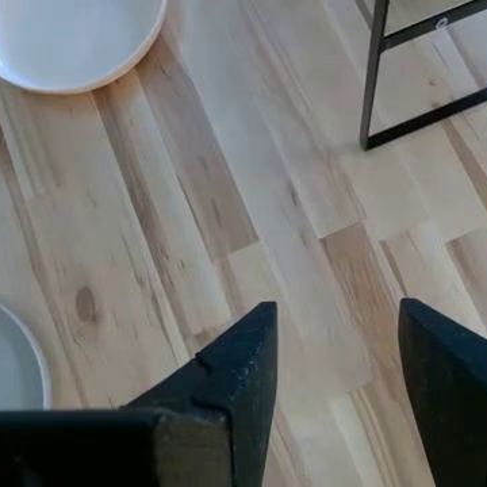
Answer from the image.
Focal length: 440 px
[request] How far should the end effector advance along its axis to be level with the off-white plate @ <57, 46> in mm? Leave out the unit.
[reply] 346
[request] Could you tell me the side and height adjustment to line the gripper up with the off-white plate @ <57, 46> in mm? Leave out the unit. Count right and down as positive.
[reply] (-236, -85)
